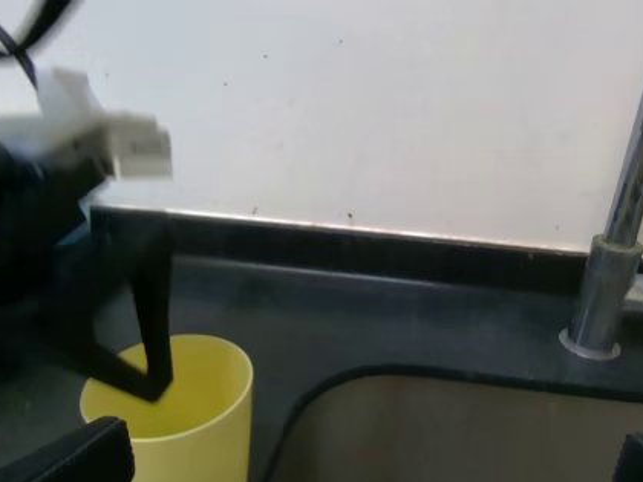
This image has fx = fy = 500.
### Am I closer to the yellow cup near (172, 453) or to the faucet near (617, 291)? Format: JSON
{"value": "yellow cup"}

